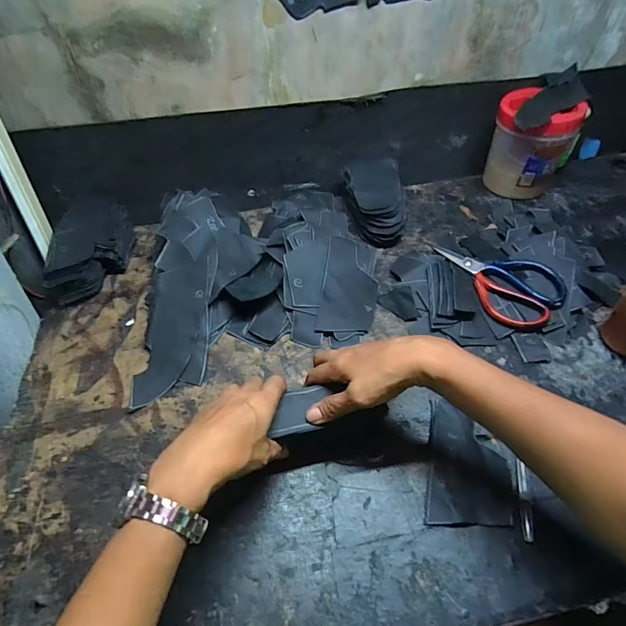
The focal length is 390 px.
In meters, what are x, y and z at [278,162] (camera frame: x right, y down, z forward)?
(-0.062, -0.268, 0.695)

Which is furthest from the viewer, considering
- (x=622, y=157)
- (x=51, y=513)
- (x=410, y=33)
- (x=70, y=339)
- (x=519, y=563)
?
(x=622, y=157)

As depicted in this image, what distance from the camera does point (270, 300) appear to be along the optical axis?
52.9cm

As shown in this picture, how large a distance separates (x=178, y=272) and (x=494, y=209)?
0.518 m

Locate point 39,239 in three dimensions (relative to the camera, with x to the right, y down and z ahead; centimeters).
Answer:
(-40.9, -11.0, 58.5)

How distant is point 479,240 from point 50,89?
0.670 m

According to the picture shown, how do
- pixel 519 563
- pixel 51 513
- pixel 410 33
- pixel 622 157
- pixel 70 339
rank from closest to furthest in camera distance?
pixel 519 563 < pixel 51 513 < pixel 70 339 < pixel 410 33 < pixel 622 157

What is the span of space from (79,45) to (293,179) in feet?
1.173

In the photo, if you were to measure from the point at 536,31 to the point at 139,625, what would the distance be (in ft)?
2.788

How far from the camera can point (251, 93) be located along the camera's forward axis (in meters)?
0.608

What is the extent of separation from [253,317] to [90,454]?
239 mm

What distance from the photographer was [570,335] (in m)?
0.493

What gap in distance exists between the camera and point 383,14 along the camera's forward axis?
55.8 centimetres

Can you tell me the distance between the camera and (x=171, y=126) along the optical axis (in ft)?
2.048

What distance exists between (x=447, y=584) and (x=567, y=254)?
44.3cm

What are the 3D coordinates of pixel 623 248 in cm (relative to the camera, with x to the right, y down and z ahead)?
(47.6, -9.9, 59.8)

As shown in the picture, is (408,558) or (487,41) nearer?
(408,558)

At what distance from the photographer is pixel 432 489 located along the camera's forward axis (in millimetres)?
381

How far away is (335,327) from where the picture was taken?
1.647ft

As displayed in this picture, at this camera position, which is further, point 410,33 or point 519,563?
point 410,33

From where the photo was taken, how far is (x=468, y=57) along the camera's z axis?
62.1 centimetres

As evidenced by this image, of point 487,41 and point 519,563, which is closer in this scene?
point 519,563

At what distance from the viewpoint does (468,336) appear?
1.621 feet
